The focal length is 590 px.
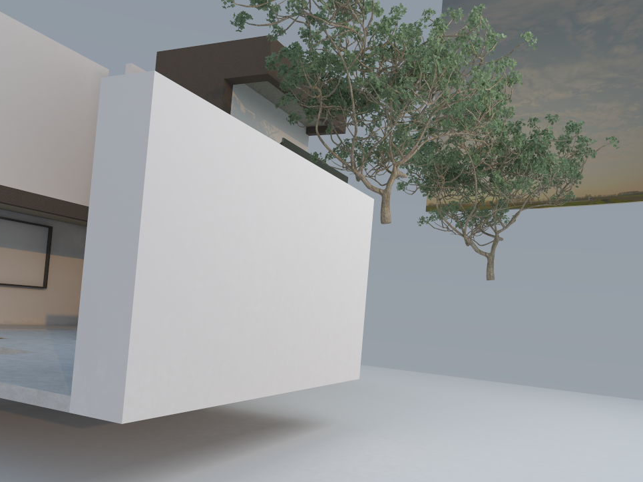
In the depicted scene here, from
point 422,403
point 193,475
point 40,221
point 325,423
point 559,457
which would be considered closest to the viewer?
point 193,475

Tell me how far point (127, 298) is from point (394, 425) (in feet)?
16.7

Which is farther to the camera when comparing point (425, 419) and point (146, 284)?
point (425, 419)

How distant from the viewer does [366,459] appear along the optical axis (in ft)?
19.3

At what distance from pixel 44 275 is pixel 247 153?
8.72m

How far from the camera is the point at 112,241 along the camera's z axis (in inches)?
158

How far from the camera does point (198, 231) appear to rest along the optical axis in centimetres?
448

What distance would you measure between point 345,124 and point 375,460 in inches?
260

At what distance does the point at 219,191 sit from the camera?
186 inches

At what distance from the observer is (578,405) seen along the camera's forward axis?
38.4ft

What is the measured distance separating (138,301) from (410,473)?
318 cm

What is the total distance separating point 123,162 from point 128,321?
1.09 m

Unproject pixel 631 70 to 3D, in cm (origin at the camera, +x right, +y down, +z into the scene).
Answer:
(948, -520, 1855)

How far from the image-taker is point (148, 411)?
157 inches

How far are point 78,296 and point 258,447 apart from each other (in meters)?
8.37

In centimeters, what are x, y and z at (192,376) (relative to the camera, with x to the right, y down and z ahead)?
(-99, 104, 443)

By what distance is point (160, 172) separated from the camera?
4.10m

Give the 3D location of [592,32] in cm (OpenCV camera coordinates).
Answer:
(874, -669, 1963)

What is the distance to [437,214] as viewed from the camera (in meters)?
18.5

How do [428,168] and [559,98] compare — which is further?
[559,98]

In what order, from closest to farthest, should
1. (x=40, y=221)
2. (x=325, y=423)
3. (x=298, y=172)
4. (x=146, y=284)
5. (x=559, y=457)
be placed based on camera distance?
(x=146, y=284)
(x=298, y=172)
(x=559, y=457)
(x=325, y=423)
(x=40, y=221)

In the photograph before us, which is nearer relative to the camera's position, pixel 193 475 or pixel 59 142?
pixel 193 475

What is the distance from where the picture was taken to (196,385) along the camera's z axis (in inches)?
176
